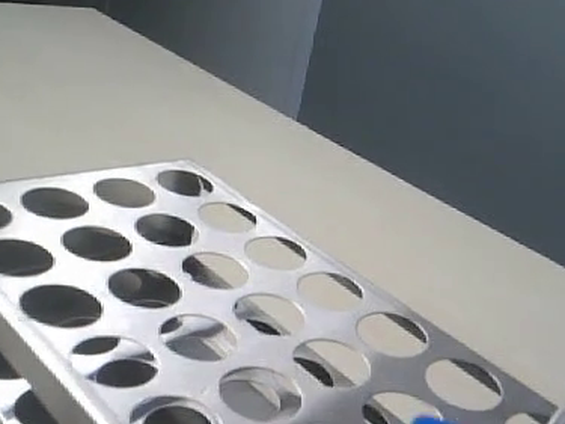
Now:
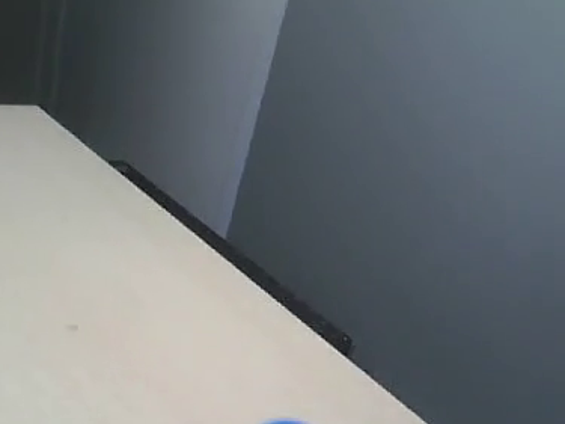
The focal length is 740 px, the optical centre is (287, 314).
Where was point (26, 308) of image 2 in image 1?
[95, 147]
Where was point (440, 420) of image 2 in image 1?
hidden
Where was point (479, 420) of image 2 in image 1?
out of view
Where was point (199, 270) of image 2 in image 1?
[273, 129]
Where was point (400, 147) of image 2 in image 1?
[475, 18]
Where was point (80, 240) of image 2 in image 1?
[145, 102]
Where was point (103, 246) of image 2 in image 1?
[169, 107]
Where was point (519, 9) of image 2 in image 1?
out of view
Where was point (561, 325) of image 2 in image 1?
out of view
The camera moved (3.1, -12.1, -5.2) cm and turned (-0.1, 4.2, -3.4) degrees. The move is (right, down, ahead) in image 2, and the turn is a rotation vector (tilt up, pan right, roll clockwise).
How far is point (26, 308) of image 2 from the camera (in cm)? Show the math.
Match in image 1: (95, 147)
Lens distortion: small
With the camera's turn undone = (95, 147) rotated by (0.1, -4.2, 3.4) degrees = (46, 129)
Parallax in y = 129 - 308 = -179 px
Pixels from centre = 129 - 314 = -185 px
Depth = (focal length * move down - pixels from centre * move ahead) / parallax = (740 * (-12.1) - (-185) * (-5.2)) / (-179) = (-8954 - 962) / (-179) = -9916 / (-179) = 55.4 cm
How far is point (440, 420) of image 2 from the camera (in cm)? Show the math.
Match in image 1: hidden, so can't triangulate
Depth by eye ≈ 93.8 cm
